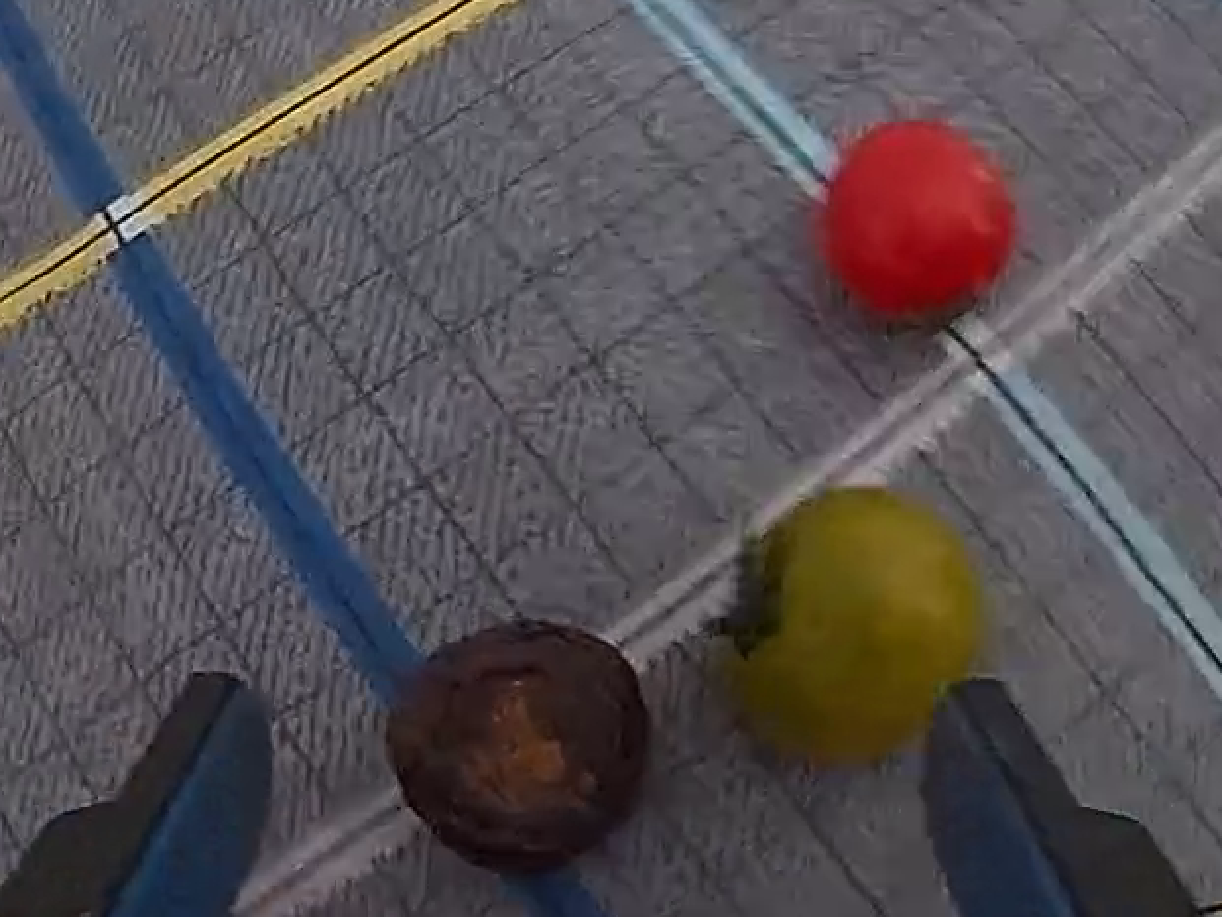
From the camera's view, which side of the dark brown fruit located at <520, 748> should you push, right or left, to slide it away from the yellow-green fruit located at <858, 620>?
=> Right
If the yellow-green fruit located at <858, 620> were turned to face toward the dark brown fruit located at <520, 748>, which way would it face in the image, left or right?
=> Left
